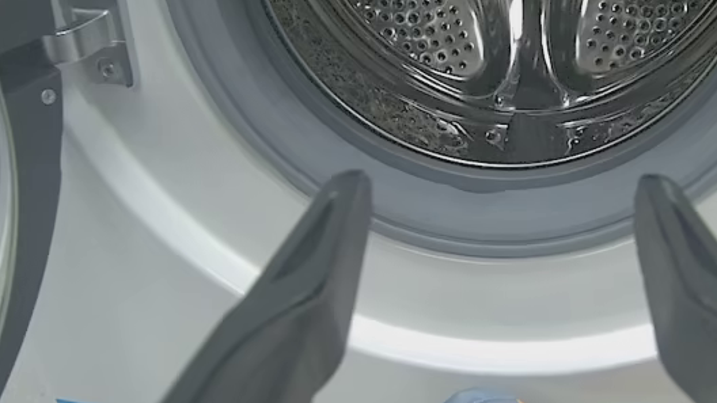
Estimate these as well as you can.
what depth is point (398, 193) at
Answer in a sentence.
The distance from the camera to point (398, 193) comes out to 425 mm.
What's the distance from my viewpoint to point (60, 299)? Answer in a sentence.
From the lens, point (60, 299) is about 503 mm away.
How much further away from here is point (148, 367) than point (50, 53)? Answer in a sentence.
The offset in depth of point (148, 367) relative to point (50, 53) is 175 mm.
which of point (126, 190) and point (188, 33) does the camera see from farther away
Answer in a sentence.
Of point (126, 190) and point (188, 33), the one farther from the camera is point (126, 190).
Work out how far point (211, 251) is from the camera's viewpoint. Answer in a sentence.
The distance from the camera to point (211, 251) is 456 mm.
how far apart point (188, 33) and point (50, 53)
Answer in a sentence.
Taking depth into account, point (188, 33) and point (50, 53) are 61 mm apart.
